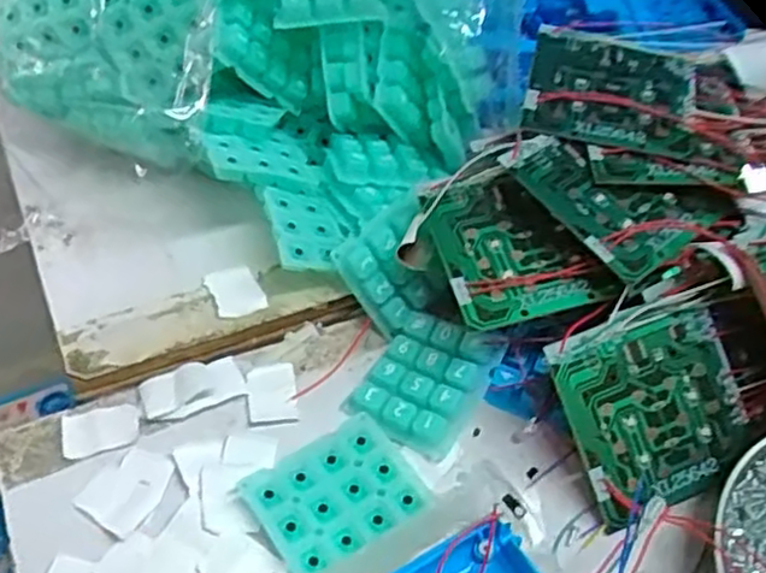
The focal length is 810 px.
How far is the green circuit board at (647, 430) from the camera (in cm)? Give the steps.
Endpoints: (630, 323), (693, 497)
Physical span ≈ 7.2 cm
Span in pixels = √((693 - 630)² + (497 - 323)²) = 185 px
Depth = focal length · physical span / span in pixels = 810 · 7.2 / 185 = 31.5 cm
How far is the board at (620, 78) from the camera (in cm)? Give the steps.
Endpoints: (529, 72), (692, 106)
Physical span ≈ 7.5 cm
Span in pixels = √((692 - 529)² + (106 - 72)²) = 167 px
Depth = focal length · physical span / span in pixels = 810 · 7.5 / 167 = 36.4 cm
